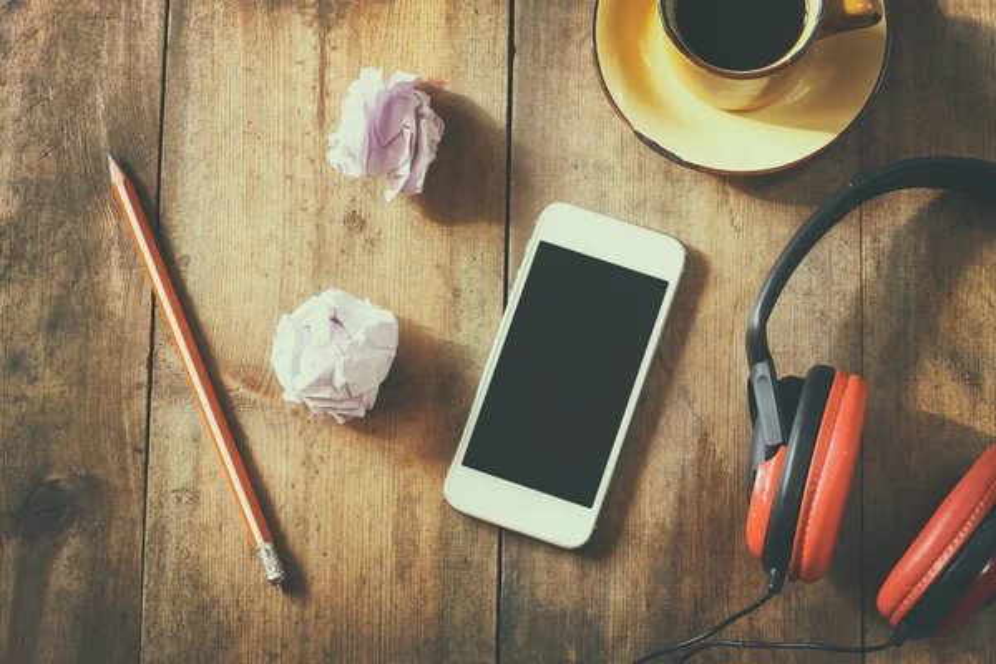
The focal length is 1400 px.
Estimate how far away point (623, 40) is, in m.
0.524
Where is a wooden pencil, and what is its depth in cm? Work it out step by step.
Location: (195, 372)
Edge pixels: (108, 153), (278, 585)
Apparent span = sqrt((278 - 108)**2 + (585 - 153)**2) = 464 px
Physical span ~ 18.0 cm
Distance from the camera = focal length * physical span / apparent span = 1400 * 18.0 / 464 = 54.3 cm
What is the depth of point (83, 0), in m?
0.560
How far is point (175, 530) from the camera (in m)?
0.550
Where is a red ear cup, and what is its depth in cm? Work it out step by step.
Location: (829, 478)
Edge pixels: (805, 581), (854, 375)
Apparent span = sqrt((854 - 805)**2 + (581 - 375)**2) = 212 px
Physical span ~ 7.1 cm
Distance from the camera = focal length * physical span / apparent span = 1400 * 7.1 / 212 = 46.9 cm
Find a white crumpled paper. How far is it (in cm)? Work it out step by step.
Location: (387, 131)
Edge pixels: (377, 70), (394, 198)
Apparent span = sqrt((394 - 377)**2 + (198 - 70)**2) = 129 px
Physical span ~ 4.9 cm
Distance from the camera = focal length * physical span / apparent span = 1400 * 4.9 / 129 = 53.2 cm
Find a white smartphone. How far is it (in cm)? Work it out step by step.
Location: (565, 375)
Edge pixels: (512, 528), (618, 223)
Apparent span = sqrt((618 - 512)**2 + (528 - 223)**2) = 323 px
Physical span ~ 12.5 cm
Distance from the camera = focal length * physical span / apparent span = 1400 * 12.5 / 323 = 54.2 cm
